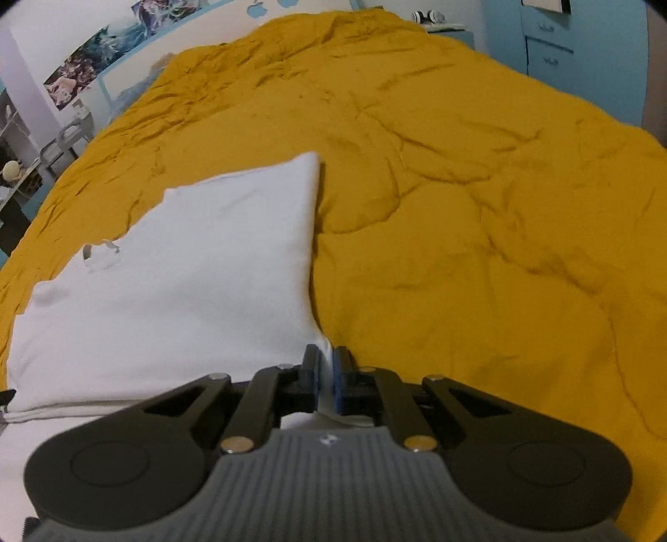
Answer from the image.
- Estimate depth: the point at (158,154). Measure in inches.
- approximately 21.5 inches
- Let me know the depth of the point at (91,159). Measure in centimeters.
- approximately 83.9 centimeters
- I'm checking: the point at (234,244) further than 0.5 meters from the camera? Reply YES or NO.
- NO
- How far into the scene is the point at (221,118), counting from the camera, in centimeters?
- approximately 53.1 centimeters
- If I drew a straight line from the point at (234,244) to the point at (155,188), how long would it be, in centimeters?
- approximately 28.6 centimeters
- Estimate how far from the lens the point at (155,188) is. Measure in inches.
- approximately 15.6 inches
